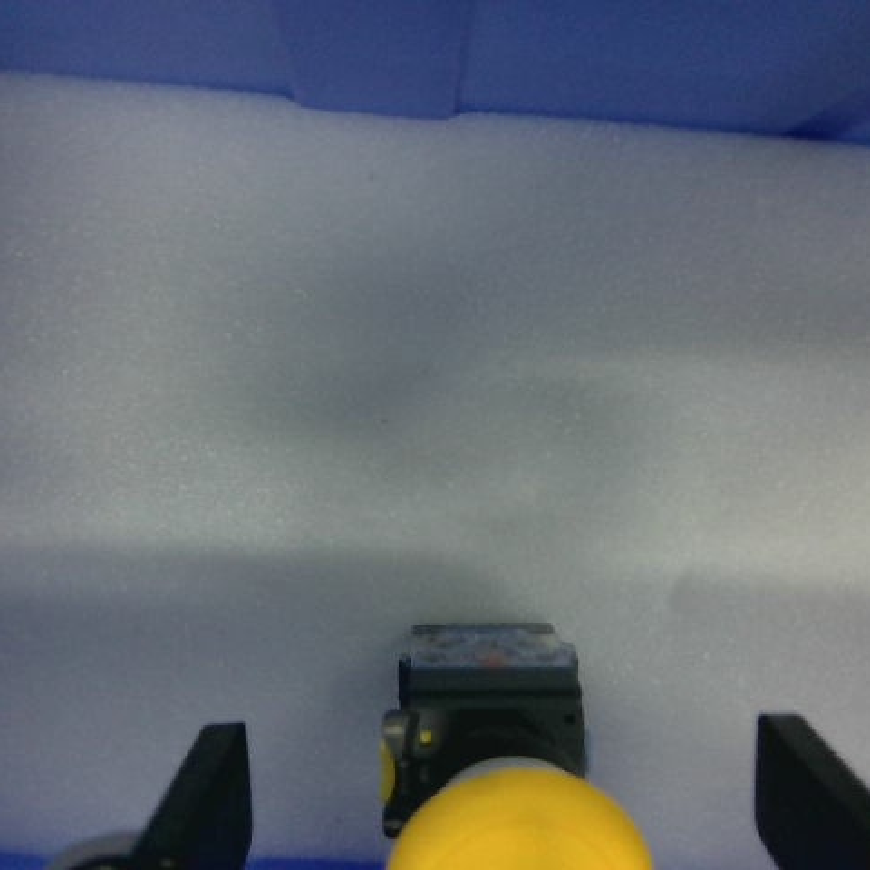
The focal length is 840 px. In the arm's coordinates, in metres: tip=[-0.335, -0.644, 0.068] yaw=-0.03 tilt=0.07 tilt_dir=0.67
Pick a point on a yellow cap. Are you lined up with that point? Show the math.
Yellow cap: pixel (506, 820)
Where the gripper would land: (497, 738)
Gap right in the image ≈ -0.002 m
Gap up in the image ≈ -0.003 m
Image right, in the arm's axes = (cos(yaw), sin(yaw)) = (cos(-0.03), sin(-0.03)) = (1.000, -0.030)
Image up, in the arm's axes = (-sin(yaw), cos(yaw)) = (0.030, 1.000)
Move = gap right · image right + gap up · image up = -0.002 · (1.000, -0.030) + (-0.003) · (0.030, 1.000) = (-0.002, -0.003) m
Target = tip + move = (-0.335, -0.644) + (-0.002, -0.003) = (-0.337, -0.647) m
Distance to move = √((-0.002)² + (-0.003)²) = 0.004 m
Lined up (within 0.02 m)? 0.004 < 0.02, so yes
